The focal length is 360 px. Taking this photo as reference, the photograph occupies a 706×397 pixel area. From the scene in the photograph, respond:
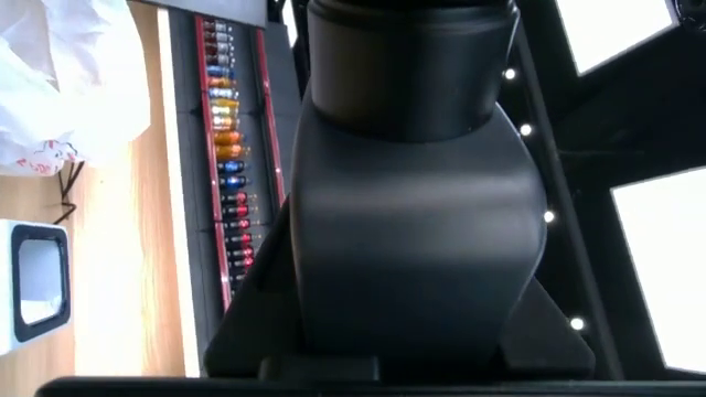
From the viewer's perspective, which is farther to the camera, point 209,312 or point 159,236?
point 209,312

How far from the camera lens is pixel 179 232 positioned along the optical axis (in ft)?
2.021

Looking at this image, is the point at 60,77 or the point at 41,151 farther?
the point at 60,77

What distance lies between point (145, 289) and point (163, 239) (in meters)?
0.094

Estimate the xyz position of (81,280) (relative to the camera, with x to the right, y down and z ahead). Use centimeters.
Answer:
(-46.7, 13.9, 62.0)

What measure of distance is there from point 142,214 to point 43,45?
31.0 centimetres

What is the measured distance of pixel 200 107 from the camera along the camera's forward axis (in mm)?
2437

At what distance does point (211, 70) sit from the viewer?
255.4 centimetres

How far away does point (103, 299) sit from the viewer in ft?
2.061

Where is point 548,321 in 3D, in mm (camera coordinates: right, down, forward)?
(41, 25, 75)

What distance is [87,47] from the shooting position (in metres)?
0.524

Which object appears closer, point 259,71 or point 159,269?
point 159,269

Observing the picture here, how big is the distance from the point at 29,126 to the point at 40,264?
5.06 inches

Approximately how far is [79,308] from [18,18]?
1.448ft

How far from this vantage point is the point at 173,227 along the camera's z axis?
0.617m

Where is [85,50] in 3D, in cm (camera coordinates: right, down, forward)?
(-38.9, -21.9, 52.4)

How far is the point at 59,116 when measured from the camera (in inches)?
13.26

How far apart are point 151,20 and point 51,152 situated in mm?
477

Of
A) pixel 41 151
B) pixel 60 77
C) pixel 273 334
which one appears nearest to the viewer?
pixel 273 334

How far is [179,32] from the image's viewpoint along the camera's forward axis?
254.9 centimetres

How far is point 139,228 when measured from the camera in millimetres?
681

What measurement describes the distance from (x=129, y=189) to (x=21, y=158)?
0.345 metres

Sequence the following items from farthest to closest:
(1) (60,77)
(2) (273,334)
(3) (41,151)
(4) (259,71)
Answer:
(4) (259,71) > (1) (60,77) > (3) (41,151) > (2) (273,334)
